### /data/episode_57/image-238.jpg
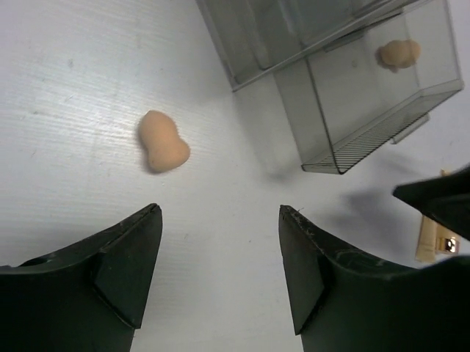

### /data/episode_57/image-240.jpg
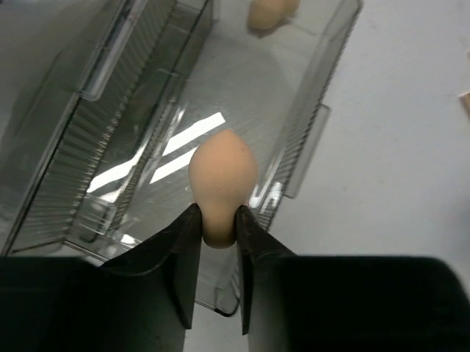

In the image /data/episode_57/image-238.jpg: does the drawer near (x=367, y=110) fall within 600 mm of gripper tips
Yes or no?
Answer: yes
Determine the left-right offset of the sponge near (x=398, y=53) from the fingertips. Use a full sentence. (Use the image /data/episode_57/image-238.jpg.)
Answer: The arm's lateral step to align the jaws with the sponge near (x=398, y=53) is 244 mm to the right.
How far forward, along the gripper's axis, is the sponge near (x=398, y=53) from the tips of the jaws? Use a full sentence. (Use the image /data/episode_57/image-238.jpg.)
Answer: The axial distance from the jaws to the sponge near (x=398, y=53) is 316 mm.
